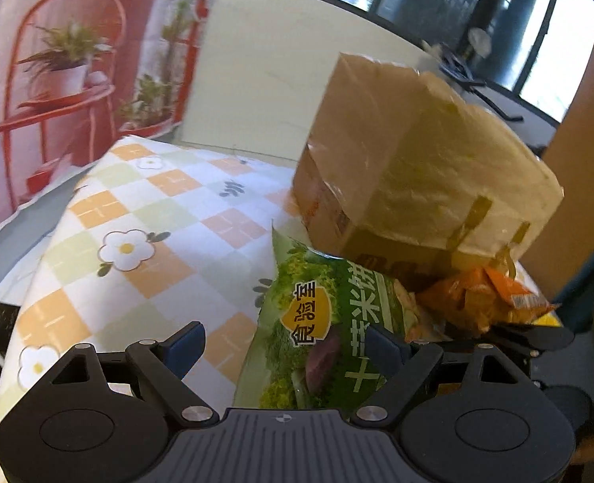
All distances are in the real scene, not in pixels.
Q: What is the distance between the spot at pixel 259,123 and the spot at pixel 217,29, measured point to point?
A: ~60.9 cm.
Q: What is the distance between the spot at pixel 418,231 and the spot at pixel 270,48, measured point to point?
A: ~148.9 cm.
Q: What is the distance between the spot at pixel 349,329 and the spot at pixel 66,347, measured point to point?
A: ~18.2 cm.
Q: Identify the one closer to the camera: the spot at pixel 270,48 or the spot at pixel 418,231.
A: The spot at pixel 418,231.
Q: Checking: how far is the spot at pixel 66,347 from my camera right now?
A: ~14.4 cm.
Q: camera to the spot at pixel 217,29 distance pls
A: ~118.5 cm.
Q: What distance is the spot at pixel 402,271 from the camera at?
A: ~29.2 cm.
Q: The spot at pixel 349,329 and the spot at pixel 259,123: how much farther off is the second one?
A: ~146.9 cm.
